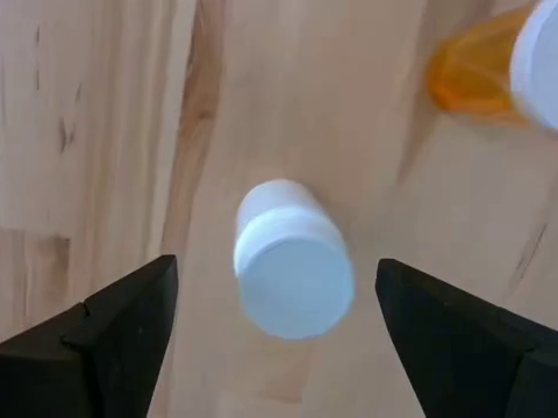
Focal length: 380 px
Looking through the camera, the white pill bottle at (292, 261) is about 4.4 in away.
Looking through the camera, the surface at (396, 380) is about 8.3 in away.
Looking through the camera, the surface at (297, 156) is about 6.8 in away.
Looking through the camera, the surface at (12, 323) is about 7.2 in away.
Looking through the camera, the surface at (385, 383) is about 8.3 in away.
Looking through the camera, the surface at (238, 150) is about 6.7 in away.
